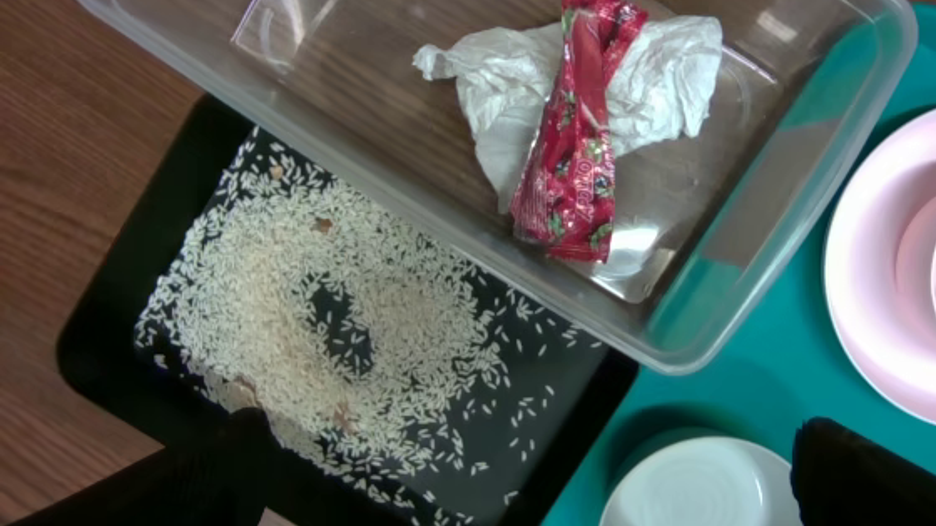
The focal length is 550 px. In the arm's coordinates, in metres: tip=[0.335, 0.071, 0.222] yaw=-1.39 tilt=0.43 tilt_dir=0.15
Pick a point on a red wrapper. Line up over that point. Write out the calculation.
Red wrapper: pixel (562, 206)
Spot straight below the gripper: (529, 294)
Gap right in the picture ~ 0.015 m
Gap up in the picture ~ 0.050 m
Picture right, in the arm's axes = (cos(yaw), sin(yaw)) = (cos(-1.39), sin(-1.39)) = (0.180, -0.984)
Picture up, in the arm's axes = (-sin(yaw), cos(yaw)) = (0.984, 0.180)
Move = gap right * picture right + gap up * picture up = 0.015 * (0.180, -0.984) + 0.050 * (0.984, 0.180) = (0.052, -0.006) m
New position = tip + move = (0.335, 0.071) + (0.052, -0.006) = (0.387, 0.065) m
Length of the move = sqrt(0.052**2 + (-0.006)**2) = 0.052 m
Lined up to begin with (within 0.02 m)? 0.052 >= 0.02, so no
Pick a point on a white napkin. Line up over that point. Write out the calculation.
White napkin: pixel (503, 62)
Spot straight below the gripper: (529, 294)
Gap right in the picture ~ -0.014 m
Gap up in the picture ~ 0.118 m
Picture right, in the arm's axes = (cos(yaw), sin(yaw)) = (cos(-1.39), sin(-1.39)) = (0.180, -0.984)
Picture up, in the arm's axes = (-sin(yaw), cos(yaw)) = (0.984, 0.180)
Move = gap right * picture right + gap up * picture up = -0.014 * (0.180, -0.984) + 0.118 * (0.984, 0.180) = (0.114, 0.035) m
New position = tip + move = (0.335, 0.071) + (0.114, 0.035) = (0.449, 0.106) m
Length of the move = sqrt(0.114**2 + 0.035**2) = 0.119 m
Lined up to begin with (within 0.02 m)? 0.119 >= 0.02, so no
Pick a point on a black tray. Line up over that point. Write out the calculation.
Black tray: pixel (112, 378)
Spot straight below the gripper: (529, 294)
Gap right in the picture ~ -0.243 m
Gap up in the picture ~ -0.050 m
Picture right, in the arm's axes = (cos(yaw), sin(yaw)) = (cos(-1.39), sin(-1.39)) = (0.180, -0.984)
Picture up, in the arm's axes = (-sin(yaw), cos(yaw)) = (0.984, 0.180)
Move = gap right * picture right + gap up * picture up = -0.243 * (0.180, -0.984) + (-0.050) * (0.984, 0.180) = (-0.093, 0.230) m
New position = tip + move = (0.335, 0.071) + (-0.093, 0.230) = (0.242, 0.301) m
Length of the move = sqrt((-0.093)**2 + 0.230**2) = 0.248 m
Lined up to begin with (within 0.02 m)? 0.248 >= 0.02, so no
